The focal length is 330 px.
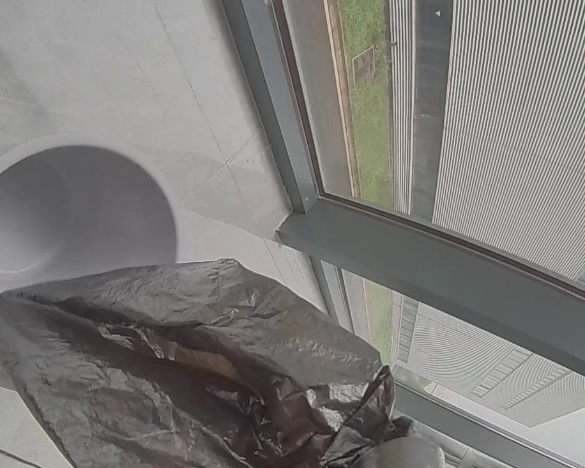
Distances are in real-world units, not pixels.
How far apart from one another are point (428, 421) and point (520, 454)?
2.059ft

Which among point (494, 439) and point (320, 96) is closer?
point (320, 96)

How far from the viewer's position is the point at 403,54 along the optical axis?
0.522 m

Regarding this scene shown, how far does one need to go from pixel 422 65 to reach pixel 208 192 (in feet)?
1.490

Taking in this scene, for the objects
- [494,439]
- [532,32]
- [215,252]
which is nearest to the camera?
[532,32]

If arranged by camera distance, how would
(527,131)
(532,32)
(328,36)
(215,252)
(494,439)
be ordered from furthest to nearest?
(494,439) → (215,252) → (328,36) → (527,131) → (532,32)

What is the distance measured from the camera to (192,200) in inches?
25.26

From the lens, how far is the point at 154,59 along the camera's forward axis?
1.598 feet

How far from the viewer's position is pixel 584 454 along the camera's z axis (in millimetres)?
1119

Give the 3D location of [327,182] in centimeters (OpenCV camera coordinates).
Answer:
(9.1, -13.9, 89.6)

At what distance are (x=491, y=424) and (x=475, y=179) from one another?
1.686 meters

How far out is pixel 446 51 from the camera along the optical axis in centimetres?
47.4

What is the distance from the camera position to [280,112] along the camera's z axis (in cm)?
69.4

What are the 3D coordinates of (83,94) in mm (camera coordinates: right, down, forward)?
(-288, -202, 421)

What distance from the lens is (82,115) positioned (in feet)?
1.407

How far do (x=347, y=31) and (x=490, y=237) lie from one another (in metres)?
0.521

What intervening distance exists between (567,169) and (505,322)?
0.330m

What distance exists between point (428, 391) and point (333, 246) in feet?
4.632

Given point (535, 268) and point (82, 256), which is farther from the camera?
point (535, 268)

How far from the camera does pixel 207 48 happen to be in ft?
1.820

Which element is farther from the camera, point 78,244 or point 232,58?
point 232,58

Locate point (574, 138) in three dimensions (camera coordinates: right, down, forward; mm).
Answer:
(435, -177, 418)

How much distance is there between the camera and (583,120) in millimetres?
391
